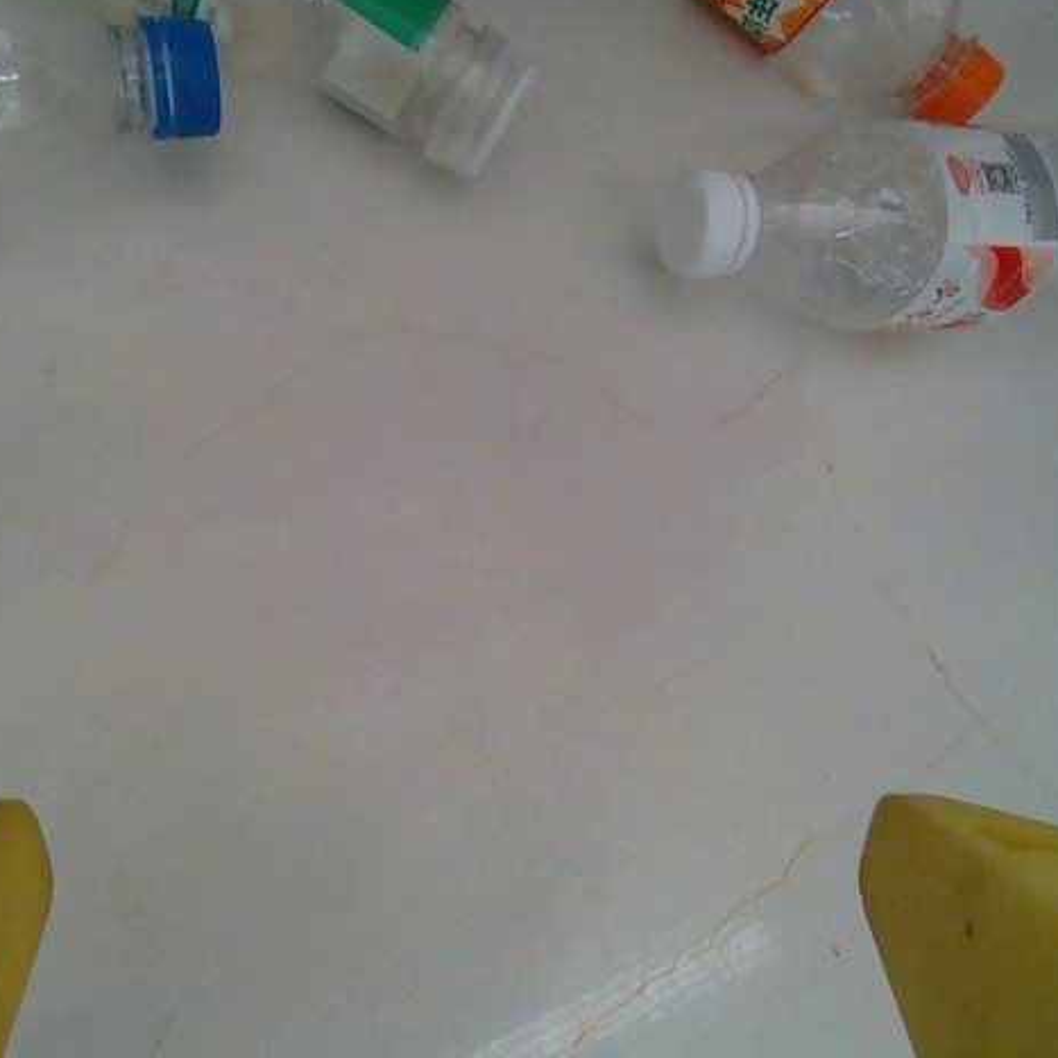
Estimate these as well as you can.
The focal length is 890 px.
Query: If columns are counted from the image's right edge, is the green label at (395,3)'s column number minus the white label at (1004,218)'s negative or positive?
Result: positive
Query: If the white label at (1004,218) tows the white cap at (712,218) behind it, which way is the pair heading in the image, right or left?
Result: right
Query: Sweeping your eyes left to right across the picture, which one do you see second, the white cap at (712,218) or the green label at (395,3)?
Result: the white cap
